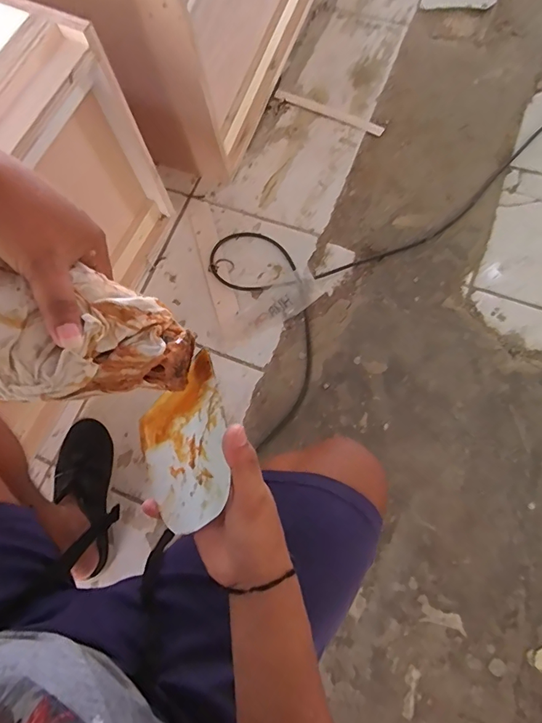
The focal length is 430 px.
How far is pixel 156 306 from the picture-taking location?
308 mm

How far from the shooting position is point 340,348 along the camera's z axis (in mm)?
815

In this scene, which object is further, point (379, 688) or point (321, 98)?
point (321, 98)

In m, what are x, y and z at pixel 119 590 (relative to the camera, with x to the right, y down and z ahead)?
(-0.160, 0.242, 0.457)

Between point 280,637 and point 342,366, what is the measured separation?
55.0 cm

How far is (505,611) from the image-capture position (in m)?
0.68

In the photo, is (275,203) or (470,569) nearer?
(470,569)

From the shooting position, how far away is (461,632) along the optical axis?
676 millimetres

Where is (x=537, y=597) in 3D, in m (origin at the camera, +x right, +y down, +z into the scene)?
(0.419, 0.371, 0.679)

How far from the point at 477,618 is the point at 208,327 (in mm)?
669

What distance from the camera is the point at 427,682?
2.177 ft

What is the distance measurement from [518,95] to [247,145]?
24.82 inches

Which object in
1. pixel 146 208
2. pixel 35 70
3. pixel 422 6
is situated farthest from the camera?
pixel 422 6

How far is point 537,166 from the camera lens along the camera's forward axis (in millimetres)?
925

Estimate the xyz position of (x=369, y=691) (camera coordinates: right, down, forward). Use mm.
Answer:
(151, 502, 659)

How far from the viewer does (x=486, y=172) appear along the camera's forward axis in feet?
3.01

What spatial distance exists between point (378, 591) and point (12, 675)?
553mm

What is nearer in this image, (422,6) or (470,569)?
(470,569)

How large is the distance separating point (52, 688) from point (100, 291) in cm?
28.7

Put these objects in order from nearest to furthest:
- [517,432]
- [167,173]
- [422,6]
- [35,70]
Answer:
1. [35,70]
2. [517,432]
3. [167,173]
4. [422,6]

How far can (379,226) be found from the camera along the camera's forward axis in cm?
88.7

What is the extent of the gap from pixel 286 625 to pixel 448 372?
23.47 inches

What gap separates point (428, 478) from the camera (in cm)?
74.0
